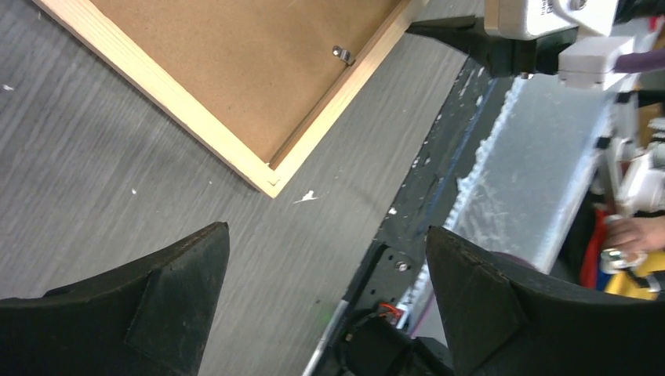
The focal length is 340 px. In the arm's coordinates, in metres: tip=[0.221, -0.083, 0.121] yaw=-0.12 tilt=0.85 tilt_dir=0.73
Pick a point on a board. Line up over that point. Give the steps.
Board: pixel (231, 62)
Going straight down, the gripper lands at: (231, 180)
Gap right in the picture: about 0.002 m
Gap up in the picture: about 0.078 m
Picture right, in the arm's axes = (cos(yaw), sin(yaw)) = (cos(-0.12), sin(-0.12)) = (0.993, -0.120)
Picture up, in the arm's axes = (-sin(yaw), cos(yaw)) = (0.120, 0.993)
Move = gap right * picture right + gap up * picture up = 0.002 * (0.993, -0.120) + 0.078 * (0.120, 0.993) = (0.011, 0.077) m
Goal = tip + move = (0.221, -0.083) + (0.011, 0.077) = (0.232, -0.006) m
Length of the move = sqrt(0.011^2 + 0.077^2) = 0.078 m
Already lined up (within 0.02 m)? 0.078 >= 0.02, so no
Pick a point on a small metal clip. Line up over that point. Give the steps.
Small metal clip: pixel (340, 52)
Going straight down, the gripper lands at: (231, 180)
Gap right in the picture: about 0.088 m
Gap up in the picture: about 0.088 m
Picture right, in the arm's axes = (cos(yaw), sin(yaw)) = (cos(-0.12), sin(-0.12)) = (0.993, -0.120)
Picture up, in the arm's axes = (-sin(yaw), cos(yaw)) = (0.120, 0.993)
Move = gap right * picture right + gap up * picture up = 0.088 * (0.993, -0.120) + 0.088 * (0.120, 0.993) = (0.098, 0.077) m
Goal = tip + move = (0.221, -0.083) + (0.098, 0.077) = (0.319, -0.006) m
Length of the move = sqrt(0.098^2 + 0.077^2) = 0.125 m
Already lined up (within 0.02 m)? 0.125 >= 0.02, so no
